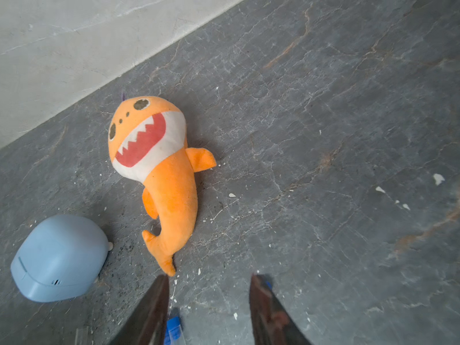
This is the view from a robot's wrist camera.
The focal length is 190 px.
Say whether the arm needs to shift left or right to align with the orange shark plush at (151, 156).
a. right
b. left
b
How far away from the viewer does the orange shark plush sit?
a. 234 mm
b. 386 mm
a
